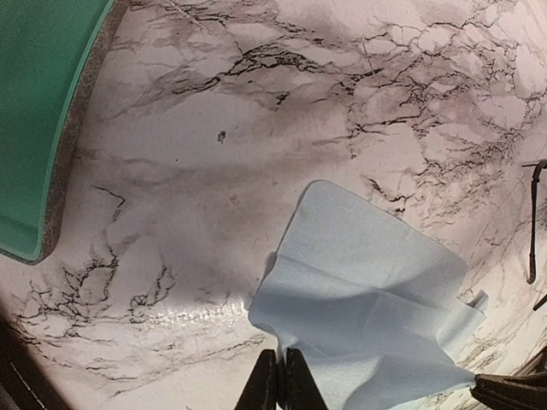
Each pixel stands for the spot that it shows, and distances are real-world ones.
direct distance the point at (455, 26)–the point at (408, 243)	14.9 centimeters
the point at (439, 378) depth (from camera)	11.6 centimeters
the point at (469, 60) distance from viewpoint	14.7 centimeters
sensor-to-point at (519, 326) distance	21.2 centimeters
